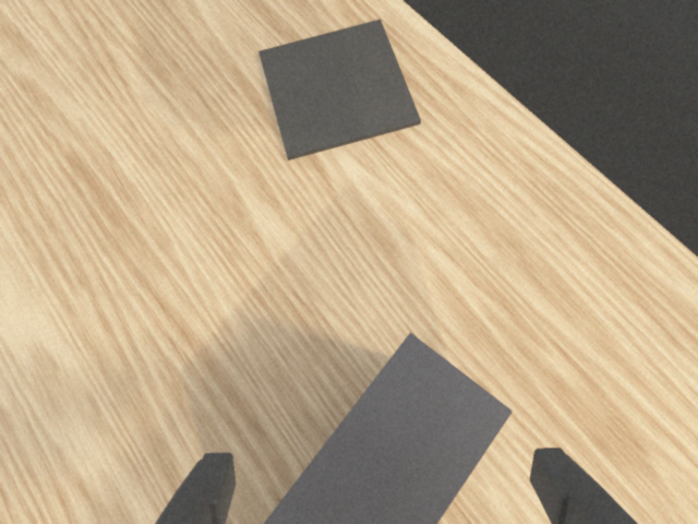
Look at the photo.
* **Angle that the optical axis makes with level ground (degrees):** 71
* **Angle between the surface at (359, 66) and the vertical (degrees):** 90
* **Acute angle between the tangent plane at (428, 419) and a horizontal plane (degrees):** 0
